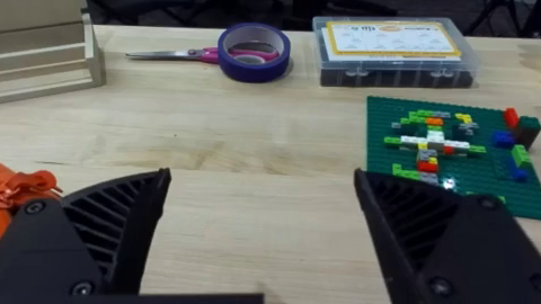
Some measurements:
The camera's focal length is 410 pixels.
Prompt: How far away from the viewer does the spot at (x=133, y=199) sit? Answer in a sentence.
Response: The spot at (x=133, y=199) lies at roughly 157 mm from the camera.

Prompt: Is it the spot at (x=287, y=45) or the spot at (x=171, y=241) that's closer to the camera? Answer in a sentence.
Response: Weighing the spot at (x=287, y=45) against the spot at (x=171, y=241) for camera distance, the nearer is the spot at (x=171, y=241).

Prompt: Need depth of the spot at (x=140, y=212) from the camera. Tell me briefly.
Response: The camera depth at the spot at (x=140, y=212) is 153 mm.

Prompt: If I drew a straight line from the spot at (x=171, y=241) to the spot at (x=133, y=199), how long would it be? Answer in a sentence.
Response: The spot at (x=171, y=241) and the spot at (x=133, y=199) sit about 197 mm from each other.

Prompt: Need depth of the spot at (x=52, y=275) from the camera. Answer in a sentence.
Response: In this image, the depth of the spot at (x=52, y=275) is roughly 111 mm.

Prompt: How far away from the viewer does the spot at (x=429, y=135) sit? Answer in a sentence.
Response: The distance from the camera to the spot at (x=429, y=135) is 415 mm.

